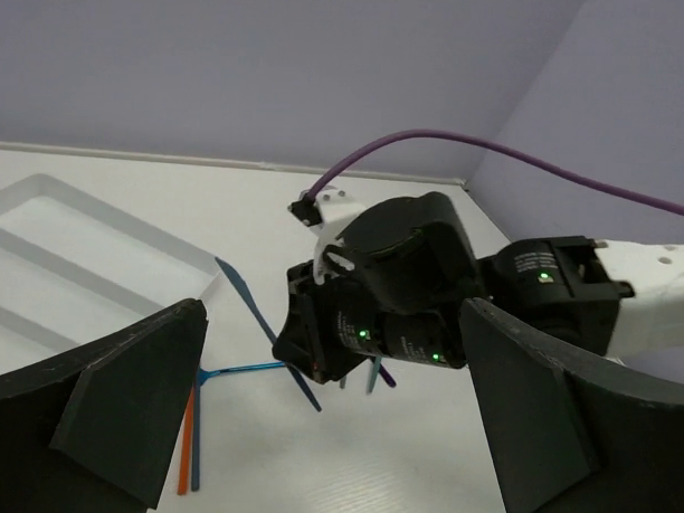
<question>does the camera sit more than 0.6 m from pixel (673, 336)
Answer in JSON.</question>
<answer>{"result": false}</answer>
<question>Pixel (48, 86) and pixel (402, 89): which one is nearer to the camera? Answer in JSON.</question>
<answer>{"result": "pixel (48, 86)"}</answer>
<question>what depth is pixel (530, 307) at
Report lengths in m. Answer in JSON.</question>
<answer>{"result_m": 0.244}</answer>
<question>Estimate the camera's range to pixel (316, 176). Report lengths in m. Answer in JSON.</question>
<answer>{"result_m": 0.853}</answer>
